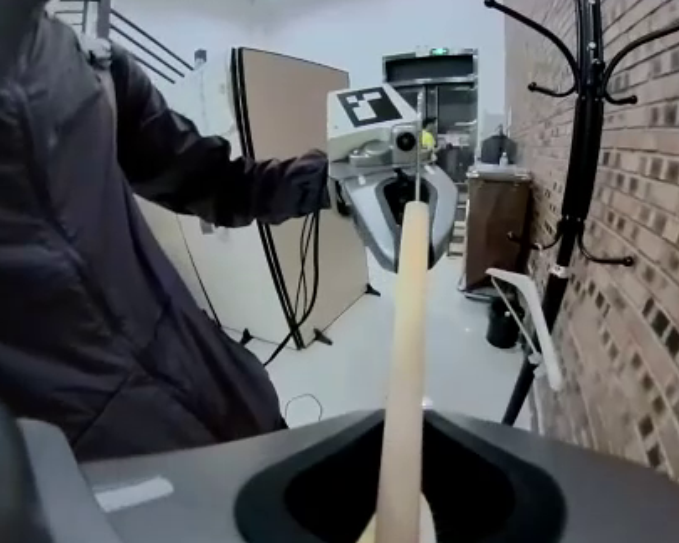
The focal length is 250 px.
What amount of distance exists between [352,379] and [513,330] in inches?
43.92

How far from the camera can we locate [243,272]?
67.82 inches

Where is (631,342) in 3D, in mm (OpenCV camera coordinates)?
(684, 166, 340)

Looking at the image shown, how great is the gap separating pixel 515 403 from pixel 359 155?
2.799ft

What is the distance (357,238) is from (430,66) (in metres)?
4.498

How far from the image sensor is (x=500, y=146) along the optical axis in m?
2.322

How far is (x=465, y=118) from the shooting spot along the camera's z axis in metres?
4.204

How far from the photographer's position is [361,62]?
4534 mm

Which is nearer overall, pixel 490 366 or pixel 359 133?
pixel 359 133

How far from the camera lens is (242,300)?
1.900 m

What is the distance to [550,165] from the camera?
1.110m

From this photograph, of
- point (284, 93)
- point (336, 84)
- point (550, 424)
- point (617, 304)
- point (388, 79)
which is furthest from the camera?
point (388, 79)

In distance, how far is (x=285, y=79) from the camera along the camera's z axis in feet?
4.339

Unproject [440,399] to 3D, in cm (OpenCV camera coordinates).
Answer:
(54.5, 73.5, 125.1)

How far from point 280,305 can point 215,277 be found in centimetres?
66.2

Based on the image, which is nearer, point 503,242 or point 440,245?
point 440,245

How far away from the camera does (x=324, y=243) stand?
6.050 feet

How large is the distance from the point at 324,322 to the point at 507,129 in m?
3.505

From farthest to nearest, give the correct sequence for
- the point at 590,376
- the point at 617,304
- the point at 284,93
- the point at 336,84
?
1. the point at 336,84
2. the point at 284,93
3. the point at 590,376
4. the point at 617,304

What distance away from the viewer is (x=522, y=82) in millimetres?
1841

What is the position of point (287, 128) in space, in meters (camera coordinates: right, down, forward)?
(-0.332, -0.837, 1.435)

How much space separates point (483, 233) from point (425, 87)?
445.9 centimetres

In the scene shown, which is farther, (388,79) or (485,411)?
(388,79)
